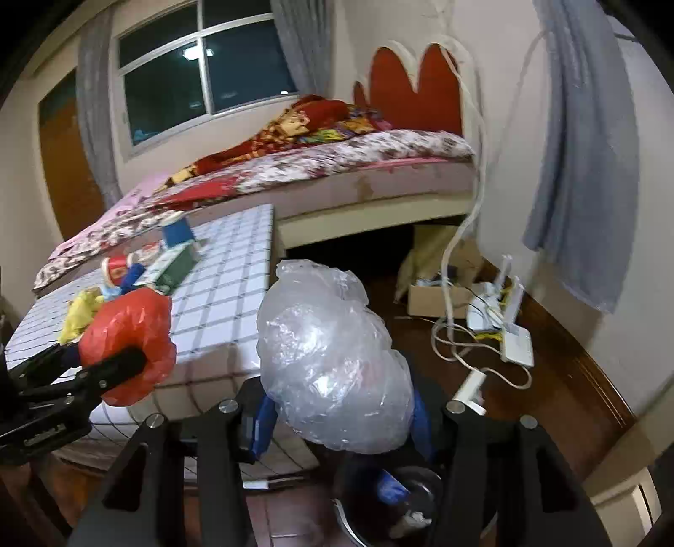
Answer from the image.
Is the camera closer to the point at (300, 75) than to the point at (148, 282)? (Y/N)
N
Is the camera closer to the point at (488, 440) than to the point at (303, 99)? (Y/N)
Y
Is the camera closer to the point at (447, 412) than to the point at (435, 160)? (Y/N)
Y
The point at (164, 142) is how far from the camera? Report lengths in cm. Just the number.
151.6
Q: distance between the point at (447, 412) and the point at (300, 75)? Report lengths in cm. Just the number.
221.9
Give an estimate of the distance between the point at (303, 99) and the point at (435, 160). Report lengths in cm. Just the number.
125.2
